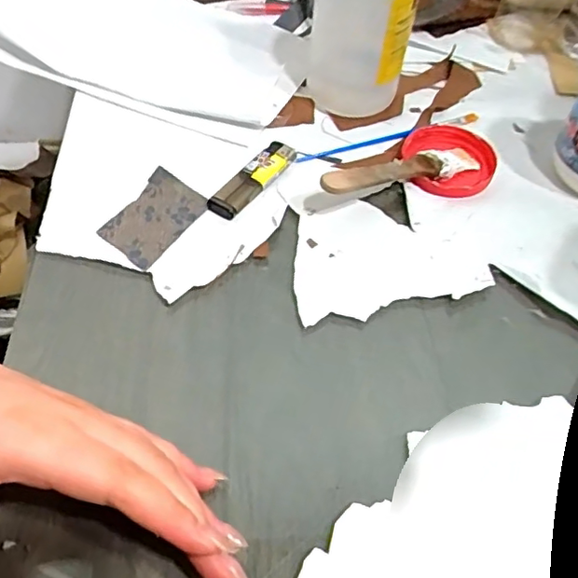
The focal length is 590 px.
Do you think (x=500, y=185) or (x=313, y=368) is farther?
(x=500, y=185)

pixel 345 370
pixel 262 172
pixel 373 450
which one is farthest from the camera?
pixel 262 172

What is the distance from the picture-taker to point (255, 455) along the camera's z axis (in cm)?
30.3

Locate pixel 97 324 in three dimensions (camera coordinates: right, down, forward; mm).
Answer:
(-115, 22, 351)

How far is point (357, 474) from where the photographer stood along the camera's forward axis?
297 mm

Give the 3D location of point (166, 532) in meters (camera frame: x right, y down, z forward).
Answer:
(-0.047, 0.094, 0.225)

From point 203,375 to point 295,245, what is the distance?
109 mm

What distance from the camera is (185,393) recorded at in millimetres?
326

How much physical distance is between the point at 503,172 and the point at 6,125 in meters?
0.766

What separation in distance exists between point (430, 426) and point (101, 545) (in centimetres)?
17.6

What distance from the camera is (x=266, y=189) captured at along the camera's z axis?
1.373ft

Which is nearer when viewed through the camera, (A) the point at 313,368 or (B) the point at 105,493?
(B) the point at 105,493

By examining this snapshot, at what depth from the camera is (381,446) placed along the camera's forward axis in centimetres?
30.7

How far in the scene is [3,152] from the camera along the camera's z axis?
0.909m

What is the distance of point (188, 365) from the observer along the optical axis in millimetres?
336

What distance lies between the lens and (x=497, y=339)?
0.358 metres

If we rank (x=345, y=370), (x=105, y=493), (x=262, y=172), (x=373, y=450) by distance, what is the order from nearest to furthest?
(x=105, y=493)
(x=373, y=450)
(x=345, y=370)
(x=262, y=172)

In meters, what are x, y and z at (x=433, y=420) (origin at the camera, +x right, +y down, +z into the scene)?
(0.078, 0.072, 0.319)

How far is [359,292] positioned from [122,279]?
15.0 centimetres

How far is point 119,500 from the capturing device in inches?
8.87

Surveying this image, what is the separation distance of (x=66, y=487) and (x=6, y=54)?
40.9 centimetres

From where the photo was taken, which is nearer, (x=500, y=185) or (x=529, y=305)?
(x=529, y=305)

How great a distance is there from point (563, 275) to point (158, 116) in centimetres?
32.5
